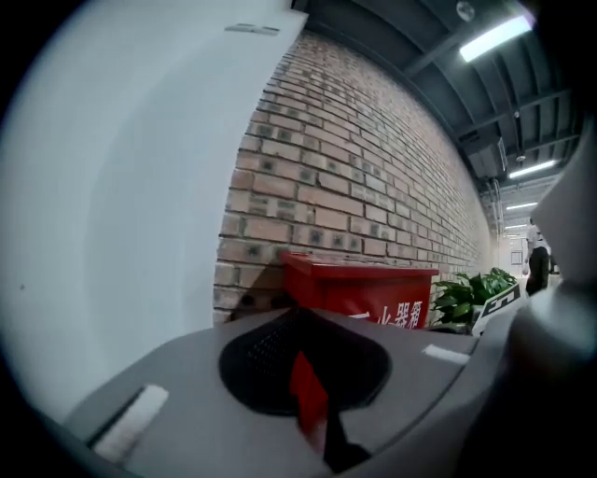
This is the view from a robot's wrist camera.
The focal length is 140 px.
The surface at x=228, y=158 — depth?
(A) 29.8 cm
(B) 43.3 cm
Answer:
A
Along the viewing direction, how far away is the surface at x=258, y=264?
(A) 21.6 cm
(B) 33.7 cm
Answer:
B
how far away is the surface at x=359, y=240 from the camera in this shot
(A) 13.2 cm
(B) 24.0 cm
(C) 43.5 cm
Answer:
C
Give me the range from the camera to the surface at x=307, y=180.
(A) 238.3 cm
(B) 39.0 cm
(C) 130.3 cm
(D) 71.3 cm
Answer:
B
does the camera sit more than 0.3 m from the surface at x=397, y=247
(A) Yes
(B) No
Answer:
A
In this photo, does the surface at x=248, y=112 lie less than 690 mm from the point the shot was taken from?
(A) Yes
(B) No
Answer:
A
